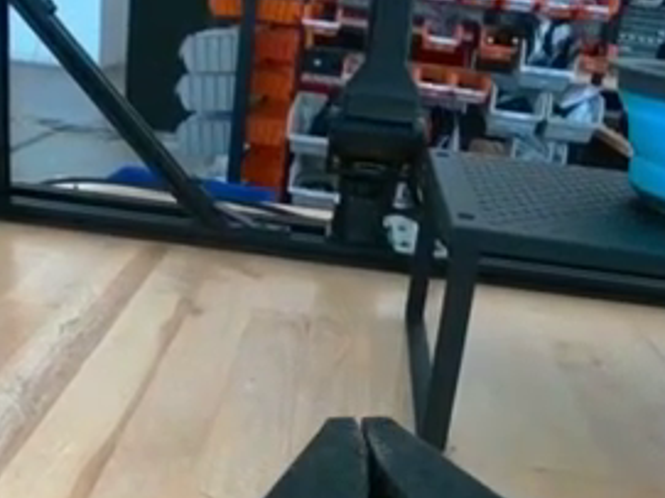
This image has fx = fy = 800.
<question>Need to know if the spot at (357, 163) is further from the camera than the spot at (303, 89).</question>
<answer>No.</answer>
<question>How far is the spot at (241, 437) from where the picture was taken?</question>
<answer>Around 17.7 inches.</answer>
<question>Along the viewing direction, how far away is the spot at (560, 82)?</question>
<answer>Around 89.7 inches.</answer>
<question>quick check: the spot at (109, 261) or the spot at (447, 35) closer to cam?</question>
<answer>The spot at (109, 261).</answer>
<question>Report the depth value at the spot at (195, 435).</question>
<answer>Around 17.5 inches.</answer>
